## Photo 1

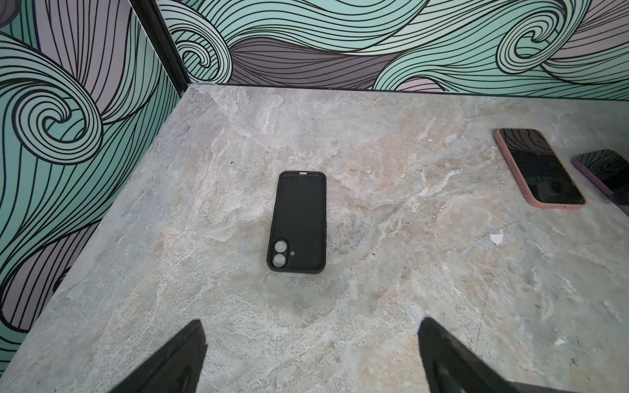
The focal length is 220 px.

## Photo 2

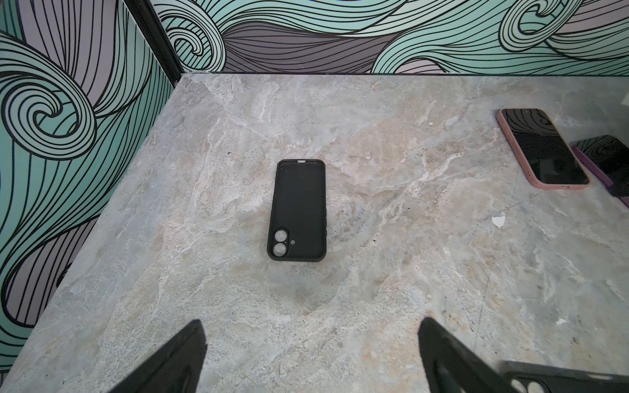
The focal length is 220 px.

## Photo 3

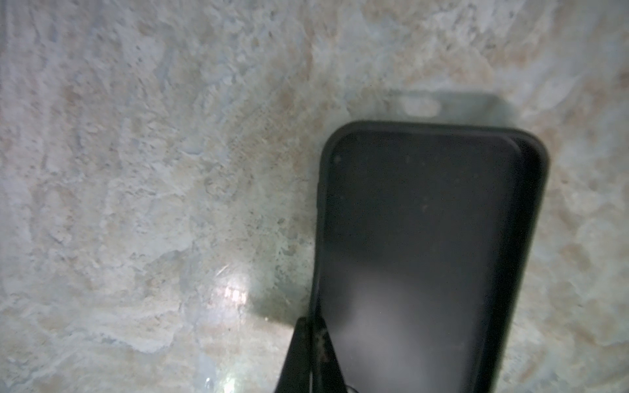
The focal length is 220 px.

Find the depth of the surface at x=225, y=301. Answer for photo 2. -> 256 millimeters
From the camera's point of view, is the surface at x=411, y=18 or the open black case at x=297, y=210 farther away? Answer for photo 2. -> the surface at x=411, y=18
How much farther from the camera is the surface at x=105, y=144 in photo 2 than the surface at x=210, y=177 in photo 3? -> 293 millimeters
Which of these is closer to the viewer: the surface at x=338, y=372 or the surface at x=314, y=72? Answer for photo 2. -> the surface at x=338, y=372
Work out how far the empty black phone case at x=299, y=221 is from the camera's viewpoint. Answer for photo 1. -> 310 millimeters
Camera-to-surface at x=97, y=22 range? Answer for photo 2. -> 354 millimeters
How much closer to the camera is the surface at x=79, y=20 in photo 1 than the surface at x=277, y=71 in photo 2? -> 181 millimeters
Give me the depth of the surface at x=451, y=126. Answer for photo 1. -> 412 millimeters
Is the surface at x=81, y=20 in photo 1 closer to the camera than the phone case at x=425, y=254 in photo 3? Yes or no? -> no
